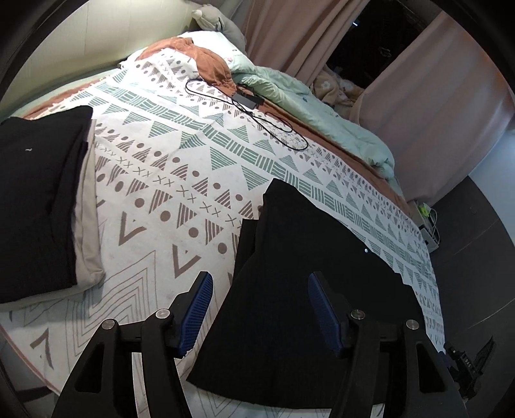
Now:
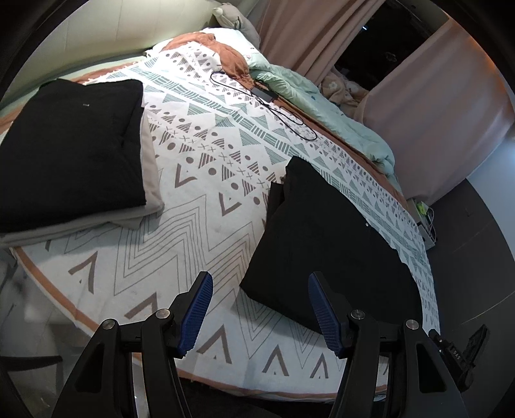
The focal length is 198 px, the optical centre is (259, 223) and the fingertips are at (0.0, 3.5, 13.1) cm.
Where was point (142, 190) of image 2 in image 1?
[71, 267]
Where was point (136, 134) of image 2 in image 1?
[69, 186]
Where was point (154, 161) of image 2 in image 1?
[94, 214]
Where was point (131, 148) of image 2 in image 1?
[59, 210]
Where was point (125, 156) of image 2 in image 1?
[50, 225]
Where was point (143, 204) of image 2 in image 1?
[74, 283]
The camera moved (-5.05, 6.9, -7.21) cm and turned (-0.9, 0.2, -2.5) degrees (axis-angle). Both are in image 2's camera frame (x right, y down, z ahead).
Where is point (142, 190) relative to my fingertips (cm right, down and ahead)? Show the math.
Same point in image 1: (71, 267)
Lens distortion: too large to triangulate
Estimated depth ~ 18.1 cm
Right of the camera ~ -12.3 cm
Down from the camera ~ -3.5 cm
Offset = (right, down, depth) - fingertips = (-12.3, -3.5, 18.1) - (0.0, 3.5, 13.1) = (-12.3, -7.0, 5.0) cm
Between the fingers? no
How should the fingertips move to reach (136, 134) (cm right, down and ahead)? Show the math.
Same point in image 1: (69, 186)
Lens distortion: too large to triangulate
Estimated depth ~ 21.5 cm
Right of the camera ~ -17.0 cm
Down from the camera ~ -12.3 cm
Offset = (right, down, depth) - fingertips = (-17.0, -12.3, 21.5) - (0.0, 3.5, 13.1) = (-17.0, -15.8, 8.4) cm
Between the fingers? no
